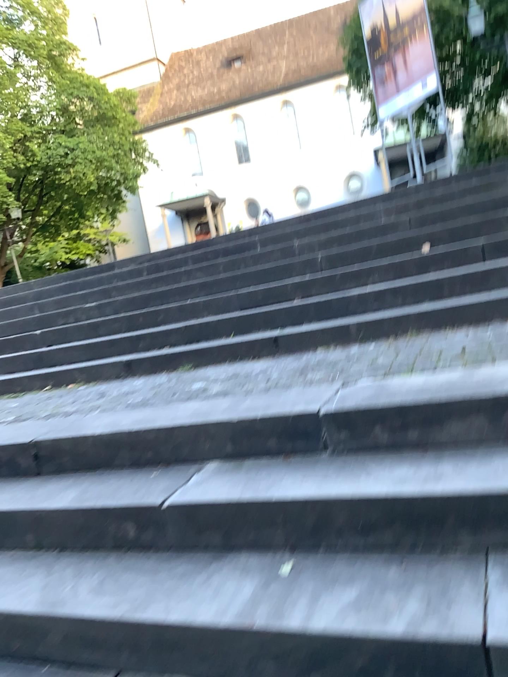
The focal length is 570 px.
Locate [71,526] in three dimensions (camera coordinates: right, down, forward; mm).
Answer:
(-572, 616, 1785)

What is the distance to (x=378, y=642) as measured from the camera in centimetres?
112

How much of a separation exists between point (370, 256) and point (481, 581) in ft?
10.4

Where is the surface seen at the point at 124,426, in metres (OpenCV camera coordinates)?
(-0.51, 0.37, 2.22)

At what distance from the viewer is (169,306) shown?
15.3 ft

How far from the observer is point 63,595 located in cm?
155

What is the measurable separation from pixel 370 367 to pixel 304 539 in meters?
1.28

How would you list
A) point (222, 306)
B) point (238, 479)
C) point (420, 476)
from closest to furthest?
point (420, 476)
point (238, 479)
point (222, 306)

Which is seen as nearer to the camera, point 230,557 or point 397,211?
point 230,557

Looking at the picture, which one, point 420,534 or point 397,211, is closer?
point 420,534

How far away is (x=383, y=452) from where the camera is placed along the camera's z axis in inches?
66.7

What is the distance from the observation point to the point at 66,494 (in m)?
1.96

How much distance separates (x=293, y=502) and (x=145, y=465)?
2.35 feet

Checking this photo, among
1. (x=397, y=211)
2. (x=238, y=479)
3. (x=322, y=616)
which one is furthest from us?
(x=397, y=211)

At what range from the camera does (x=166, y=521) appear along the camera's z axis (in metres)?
1.64

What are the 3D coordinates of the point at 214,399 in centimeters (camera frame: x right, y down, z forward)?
(-17, 30, 246)

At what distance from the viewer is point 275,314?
382 centimetres

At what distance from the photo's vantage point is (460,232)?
4008mm

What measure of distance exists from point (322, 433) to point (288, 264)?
2979 mm

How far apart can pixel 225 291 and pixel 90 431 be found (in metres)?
2.41

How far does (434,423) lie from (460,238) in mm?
2645

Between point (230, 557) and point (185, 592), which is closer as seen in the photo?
point (185, 592)

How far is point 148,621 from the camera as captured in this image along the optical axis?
132cm
